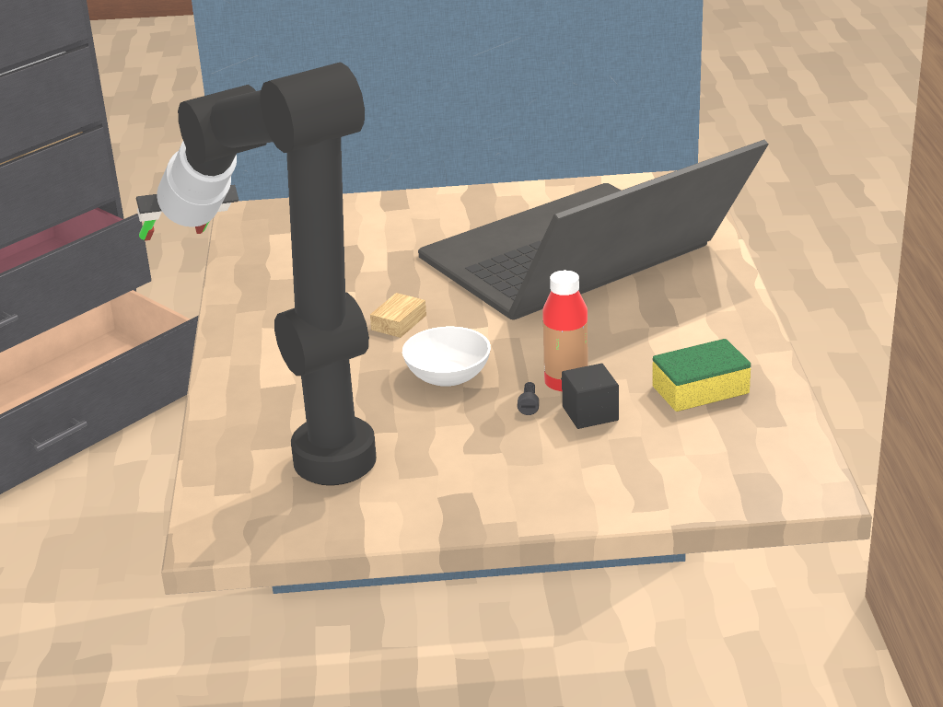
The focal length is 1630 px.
Measure the width of the bottle at (564, 328) from the image.
Answer:
0.05 metres
From this photo, how wide is the cube at (590, 396)?
Answer:
0.06 metres
Set the gripper width for the block at (398, 315): how wide is it?
Answer:
0.06 metres
